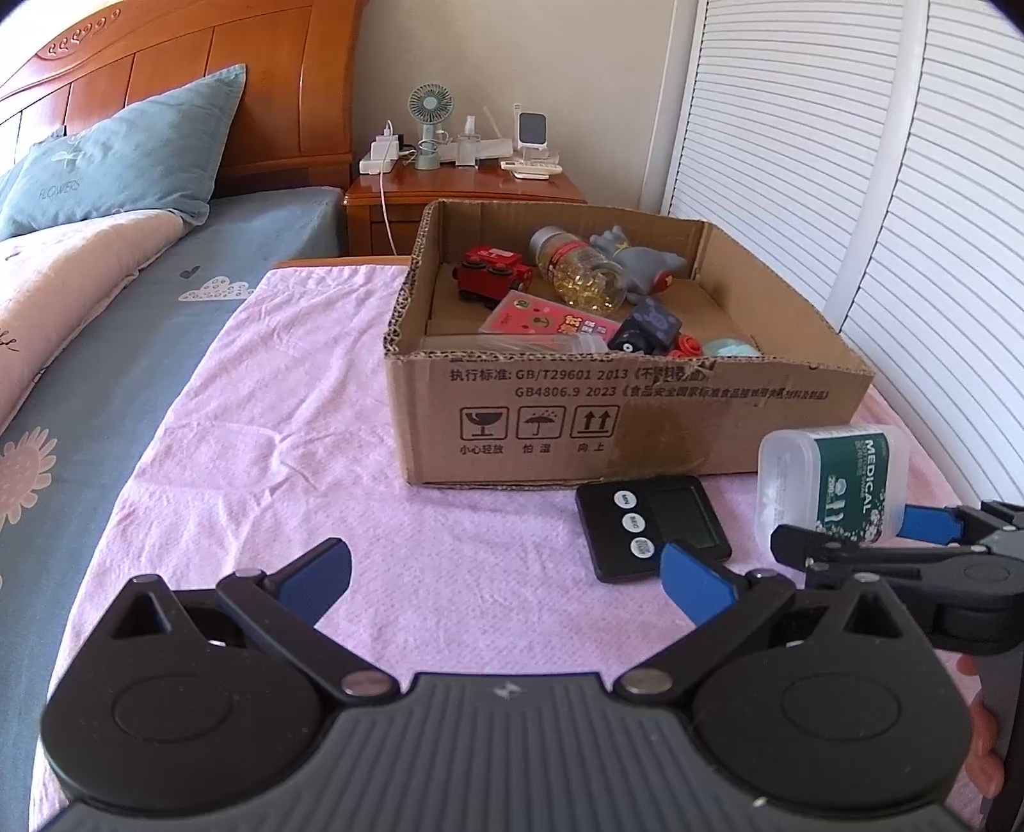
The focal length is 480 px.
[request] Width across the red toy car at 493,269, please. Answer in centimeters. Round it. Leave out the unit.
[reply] 6
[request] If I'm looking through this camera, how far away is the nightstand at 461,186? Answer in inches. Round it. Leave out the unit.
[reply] 34
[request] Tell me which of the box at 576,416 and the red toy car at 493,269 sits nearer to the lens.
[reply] box
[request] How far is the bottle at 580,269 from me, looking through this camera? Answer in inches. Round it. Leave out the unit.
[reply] 12
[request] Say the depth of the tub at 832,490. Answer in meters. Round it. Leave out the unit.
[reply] 0.18
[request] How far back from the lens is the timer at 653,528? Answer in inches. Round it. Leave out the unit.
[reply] 8
